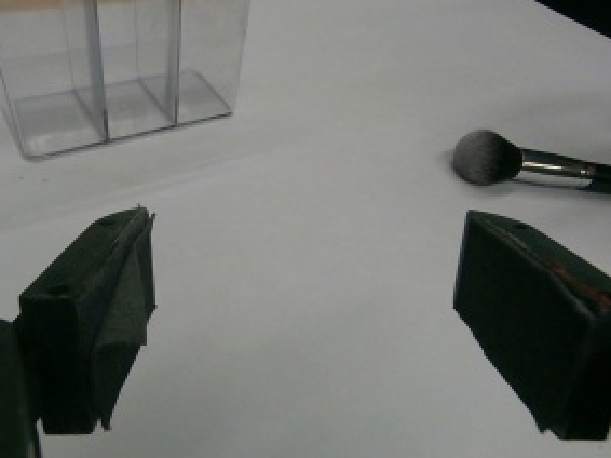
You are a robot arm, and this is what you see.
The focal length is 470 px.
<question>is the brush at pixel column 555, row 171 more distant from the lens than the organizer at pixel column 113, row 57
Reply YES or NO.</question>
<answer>YES</answer>
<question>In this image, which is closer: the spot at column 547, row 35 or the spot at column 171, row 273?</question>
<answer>It looks like the spot at column 171, row 273 is nearer.</answer>
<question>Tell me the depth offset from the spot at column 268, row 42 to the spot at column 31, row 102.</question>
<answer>Around -6.7 in, I think.</answer>
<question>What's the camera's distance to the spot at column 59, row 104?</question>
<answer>8.5 in.</answer>
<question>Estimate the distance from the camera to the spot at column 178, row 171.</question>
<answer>Somewhere near 9.6 in.</answer>
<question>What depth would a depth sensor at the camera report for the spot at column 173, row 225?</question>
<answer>About 8.6 in from the camera.</answer>
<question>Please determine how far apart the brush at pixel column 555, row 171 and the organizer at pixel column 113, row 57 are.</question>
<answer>Just about 10.4 in.</answer>
